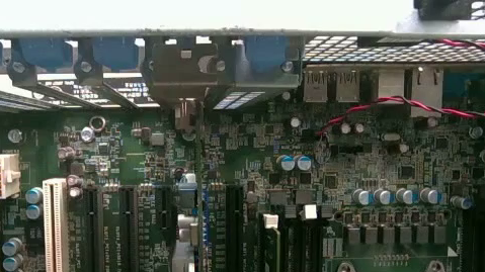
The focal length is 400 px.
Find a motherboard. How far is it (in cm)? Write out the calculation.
Position in the image: (308, 217)
Edges: (3, 204), (463, 224)
Apparent size = √((463 − 3)² + (224 − 204)²) = 460 px
Actual size ≈ 27.4 cm
Depth = focal length × actual size / apparent size = 400 × 27.4 / 460 = 23.8 cm
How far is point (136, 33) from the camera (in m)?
0.080
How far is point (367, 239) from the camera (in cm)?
23.5
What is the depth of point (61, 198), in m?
0.222
